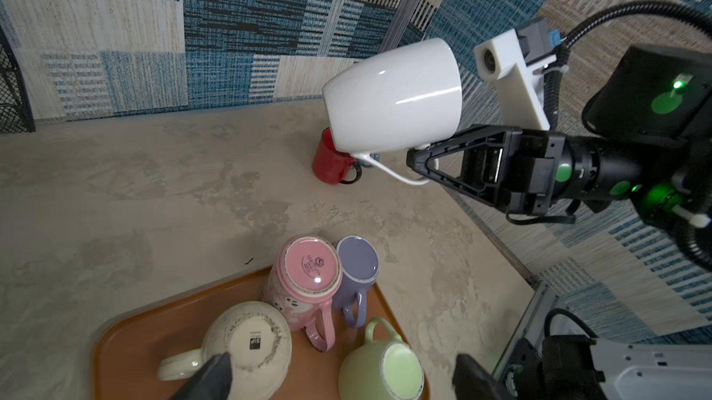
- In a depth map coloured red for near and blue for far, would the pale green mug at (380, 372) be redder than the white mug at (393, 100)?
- No.
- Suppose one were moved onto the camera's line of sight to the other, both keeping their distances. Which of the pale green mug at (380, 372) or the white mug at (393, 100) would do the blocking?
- The white mug.
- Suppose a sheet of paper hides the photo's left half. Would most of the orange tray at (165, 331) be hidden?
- Yes.
